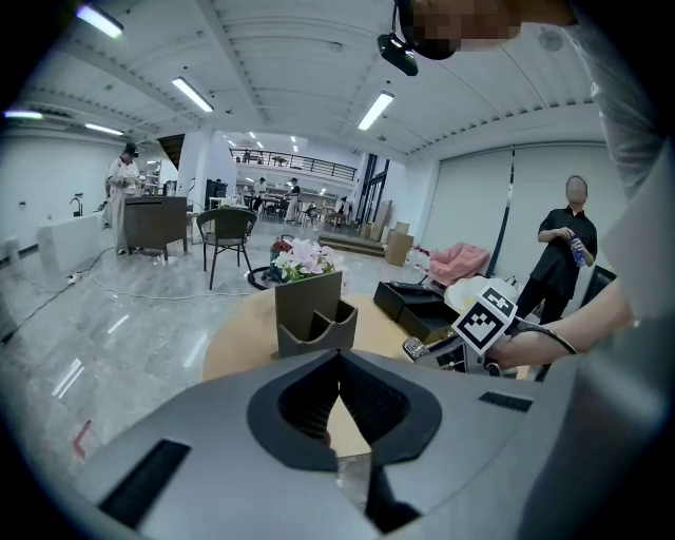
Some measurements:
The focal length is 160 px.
Q1. Next: the surface at (460, 220) or the surface at (438, 212), which is closer to the camera?
A1. the surface at (460, 220)

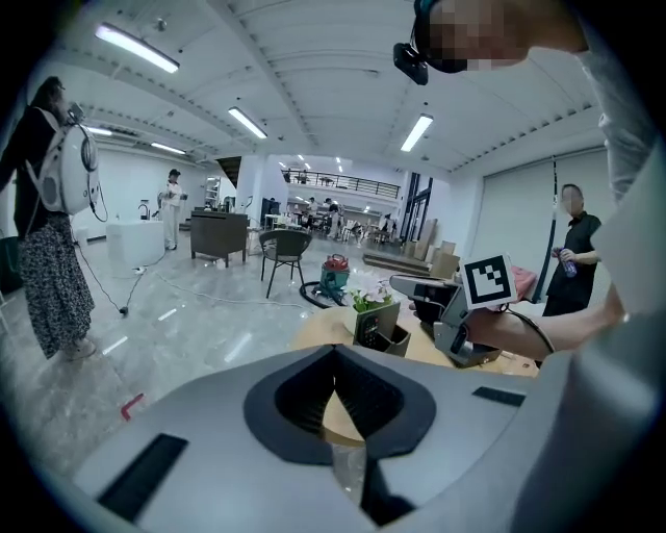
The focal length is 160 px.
Q2. Next: the surface at (403, 322) or the surface at (231, 293), which is closer to the camera?
A2. the surface at (403, 322)

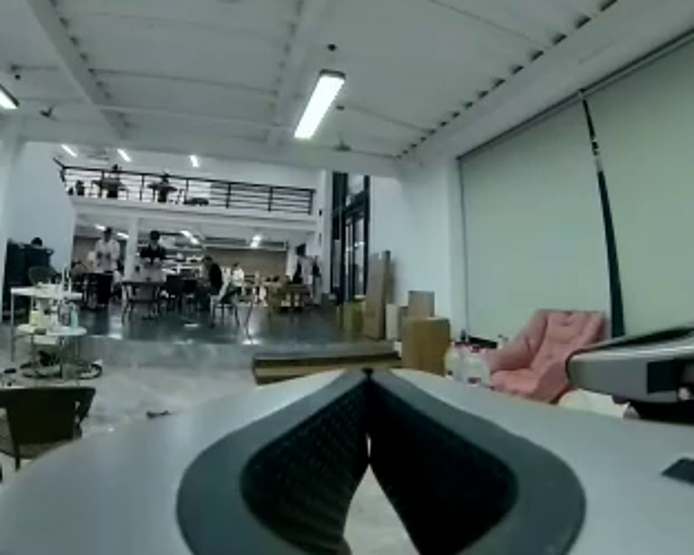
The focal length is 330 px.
Q3. Next: the surface at (537, 165) or the surface at (389, 329), which is closer to the camera?
A3. the surface at (537, 165)

